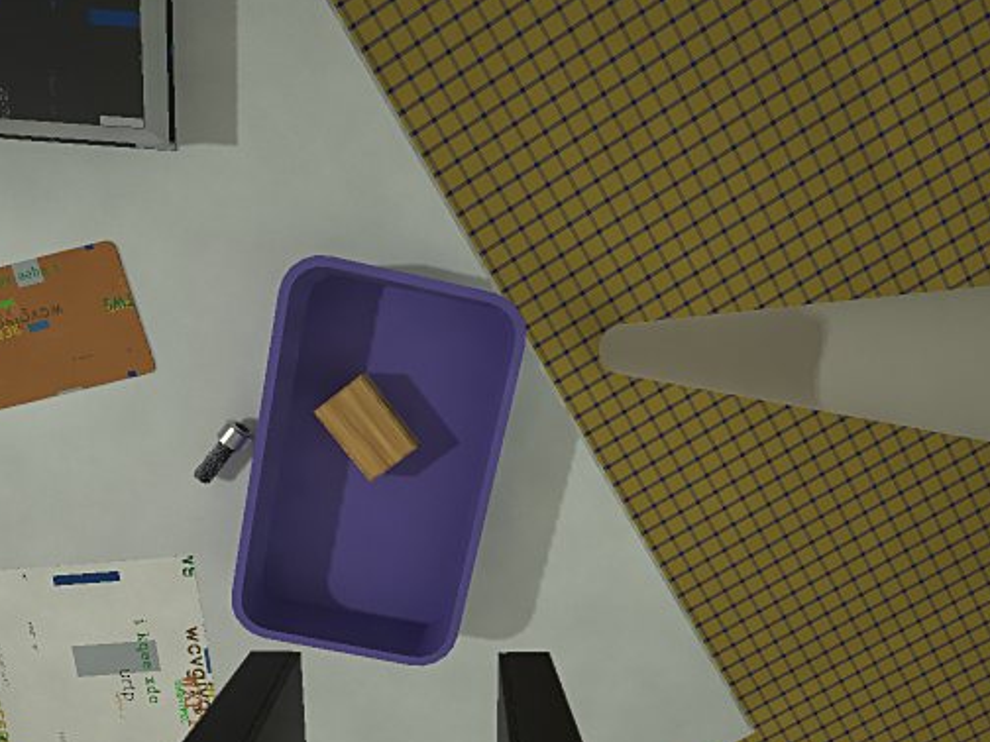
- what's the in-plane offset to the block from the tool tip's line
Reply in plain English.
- In the wrist camera view, aligning the jaws with the block takes a move of 3 cm to the left and 3 cm up.
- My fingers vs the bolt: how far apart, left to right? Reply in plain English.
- The horizontal offset in the image from the tool tip to the bolt is 9 cm to the left.
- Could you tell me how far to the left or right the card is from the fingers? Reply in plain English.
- The horizontal offset in the image from the tool tip to the card is 16 cm to the left.
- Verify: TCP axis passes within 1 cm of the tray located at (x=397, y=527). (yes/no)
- no
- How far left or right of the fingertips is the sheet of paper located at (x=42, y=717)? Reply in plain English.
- Laterally, the sheet of paper lies away from the gripper tips by 18 cm to the left.
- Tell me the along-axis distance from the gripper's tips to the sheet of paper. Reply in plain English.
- Along the gripper's pointing direction, the sheet of paper lies ahead of the fingertips by 14 cm.
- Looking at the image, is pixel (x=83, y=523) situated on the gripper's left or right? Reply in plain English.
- From the hand's current position, pixel (x=83, y=523) is to the left.
